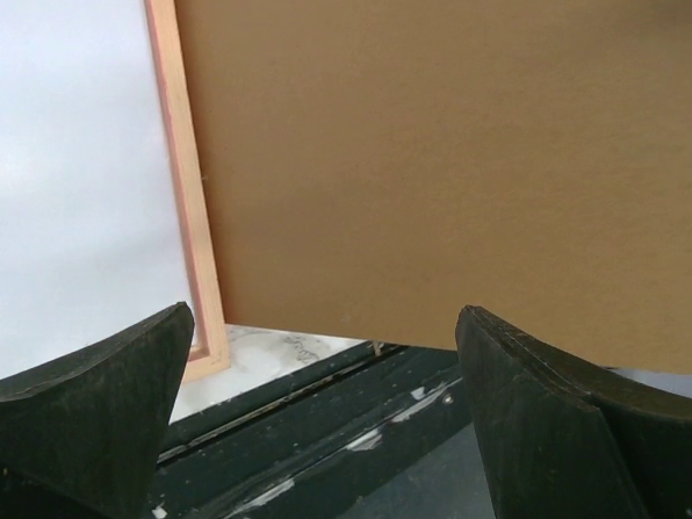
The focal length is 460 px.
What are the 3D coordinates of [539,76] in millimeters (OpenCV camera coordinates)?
(75, -72, 176)

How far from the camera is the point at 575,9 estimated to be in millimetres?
165

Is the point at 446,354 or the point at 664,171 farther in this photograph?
the point at 446,354

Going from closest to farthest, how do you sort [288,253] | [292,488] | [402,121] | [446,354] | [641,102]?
[641,102] < [402,121] < [288,253] < [292,488] < [446,354]

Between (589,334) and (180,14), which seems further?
(180,14)

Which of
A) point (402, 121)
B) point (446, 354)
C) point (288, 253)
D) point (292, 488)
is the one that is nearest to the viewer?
point (402, 121)

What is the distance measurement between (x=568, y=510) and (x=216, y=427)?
31.4 centimetres

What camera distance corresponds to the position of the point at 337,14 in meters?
0.227

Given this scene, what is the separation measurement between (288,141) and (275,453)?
258 mm

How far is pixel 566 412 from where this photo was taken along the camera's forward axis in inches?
3.04

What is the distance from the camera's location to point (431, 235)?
0.218 metres

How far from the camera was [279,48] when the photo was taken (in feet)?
0.833

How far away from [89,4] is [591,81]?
11.29 inches

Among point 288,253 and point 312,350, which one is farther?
point 312,350

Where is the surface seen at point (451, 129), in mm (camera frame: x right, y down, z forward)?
(47, -58, 202)

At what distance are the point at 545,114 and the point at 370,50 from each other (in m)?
0.090

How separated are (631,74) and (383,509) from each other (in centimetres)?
43.3

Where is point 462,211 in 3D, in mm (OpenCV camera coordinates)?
(53, -22, 206)

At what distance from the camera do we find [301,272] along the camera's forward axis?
10.87 inches

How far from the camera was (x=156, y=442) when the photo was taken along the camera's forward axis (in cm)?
11.8

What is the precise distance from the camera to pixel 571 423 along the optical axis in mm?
76

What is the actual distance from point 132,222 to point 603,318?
276 millimetres

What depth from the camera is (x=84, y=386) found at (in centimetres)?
8.6
